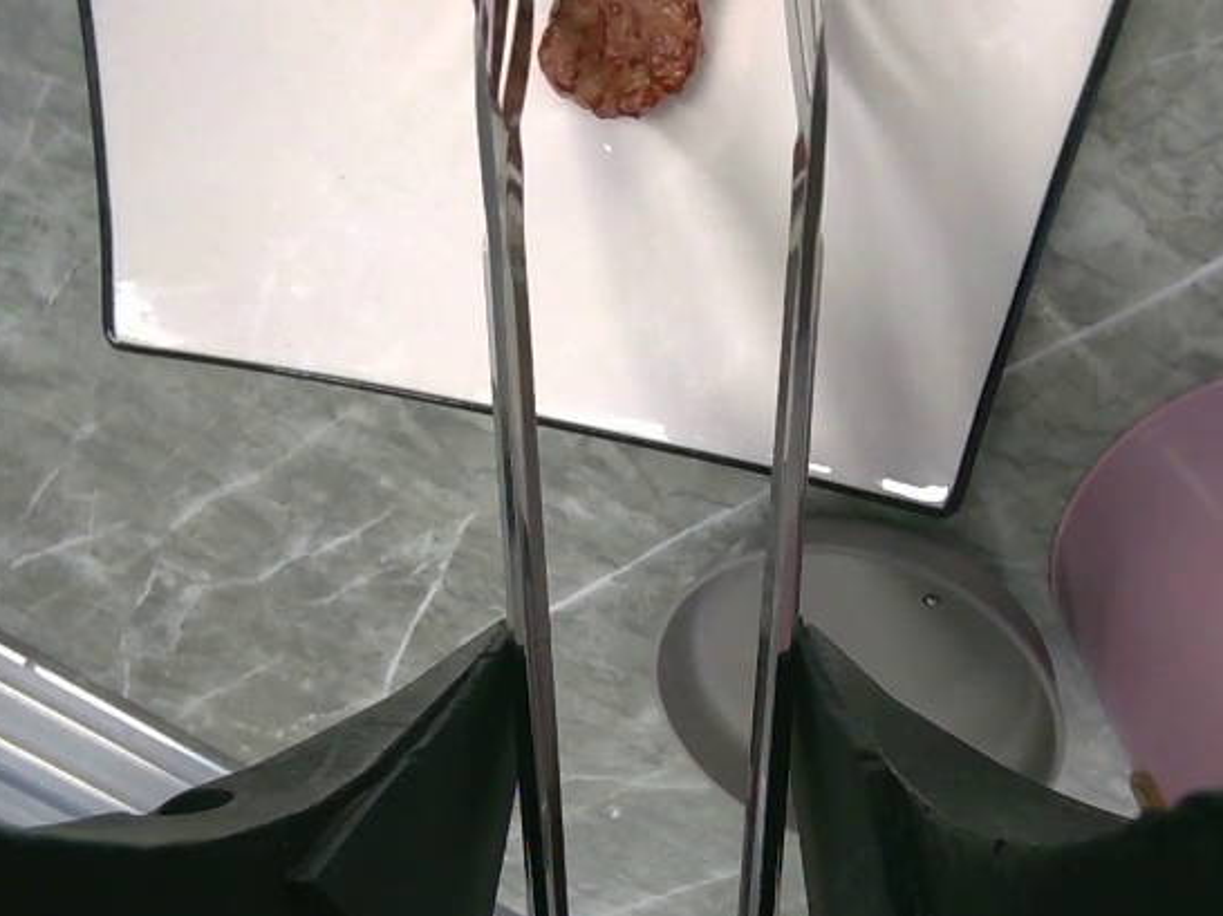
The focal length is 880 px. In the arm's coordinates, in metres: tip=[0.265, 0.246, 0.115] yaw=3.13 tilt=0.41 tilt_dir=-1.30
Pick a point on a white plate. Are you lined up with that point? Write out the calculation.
White plate: pixel (292, 157)
Spot straight below the gripper: (707, 453)
Offset right in the picture ~ -0.097 m
Offset up in the picture ~ 0.069 m
Picture right, in the arm's axes = (cos(yaw), sin(yaw)) = (cos(3.13), sin(3.13)) = (-1.000, 0.012)
Picture up, in the arm's axes = (-sin(yaw), cos(yaw)) = (-0.012, -1.000)
Move = offset right * picture right + offset up * picture up = -0.097 * (-1.000, 0.012) + 0.069 * (-0.012, -1.000) = (0.096, -0.070) m
New position = tip + move = (0.265, 0.246) + (0.096, -0.070) = (0.361, 0.176) m
Length of the move = sqrt(0.096**2 + (-0.070)**2) = 0.119 m
Lined up (within 0.02 m)? 0.119 >= 0.02, so no
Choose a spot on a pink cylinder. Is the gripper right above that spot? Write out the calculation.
Pink cylinder: pixel (1217, 565)
Spot straight below the gripper: (707, 453)
Offset right in the picture ~ 0.108 m
Offset up in the picture ~ -0.003 m
Picture right, in the arm's axes = (cos(yaw), sin(yaw)) = (cos(3.13), sin(3.13)) = (-1.000, 0.012)
Picture up, in the arm's axes = (-sin(yaw), cos(yaw)) = (-0.012, -1.000)
Move = offset right * picture right + offset up * picture up = 0.108 * (-1.000, 0.012) + (-0.003) * (-0.012, -1.000) = (-0.108, 0.004) m
New position = tip + move = (0.265, 0.246) + (-0.108, 0.004) = (0.157, 0.250) m
Length of the move = sqrt((-0.108)**2 + 0.004**2) = 0.108 m
Lined up (within 0.02 m)? 0.108 >= 0.02, so no
